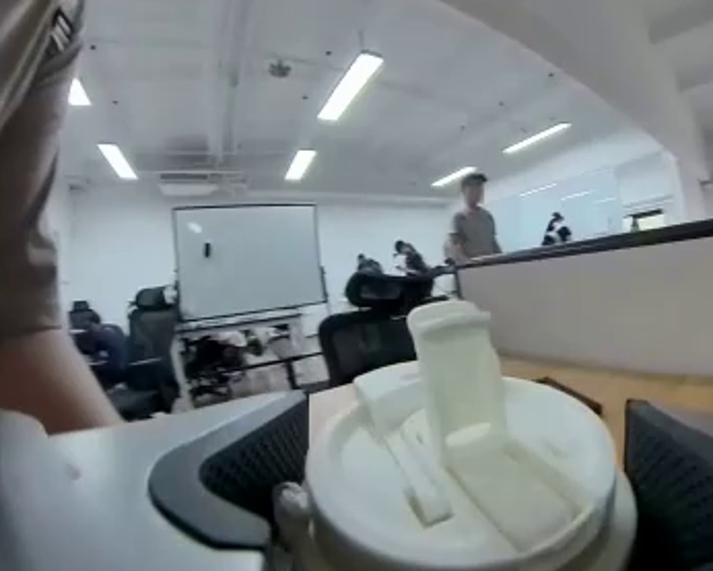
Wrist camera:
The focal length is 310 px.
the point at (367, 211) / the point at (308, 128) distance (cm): 208
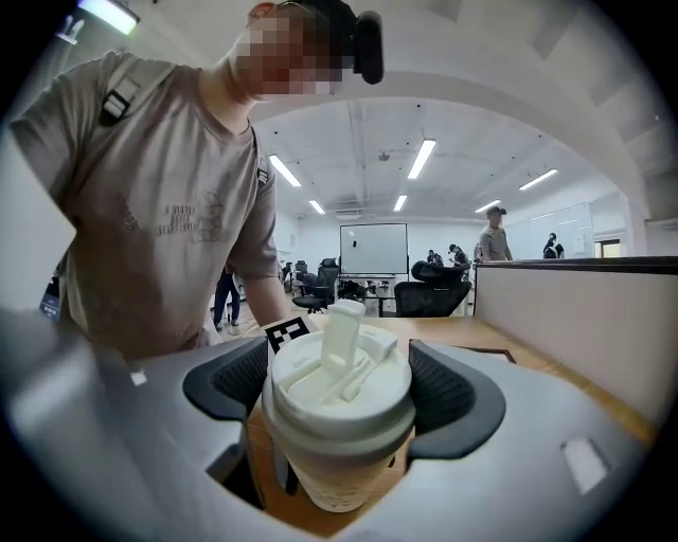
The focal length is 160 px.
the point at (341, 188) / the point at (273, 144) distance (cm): 257
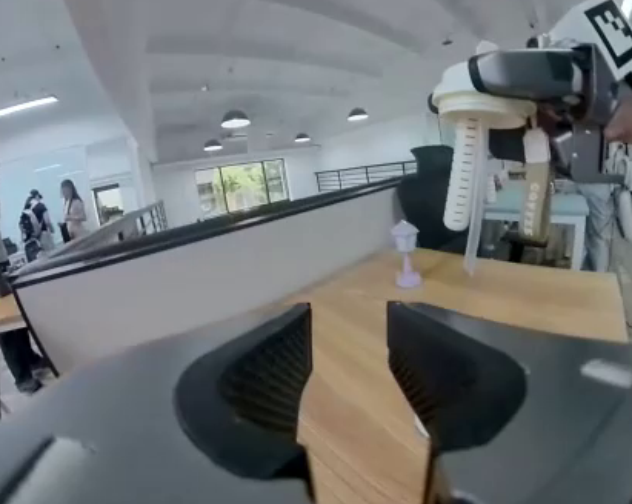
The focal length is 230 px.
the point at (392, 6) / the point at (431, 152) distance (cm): 386
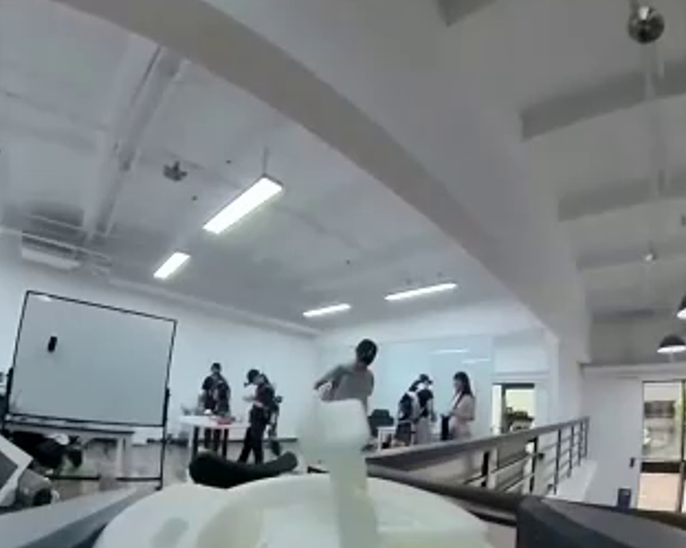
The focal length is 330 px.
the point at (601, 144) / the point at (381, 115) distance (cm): 303
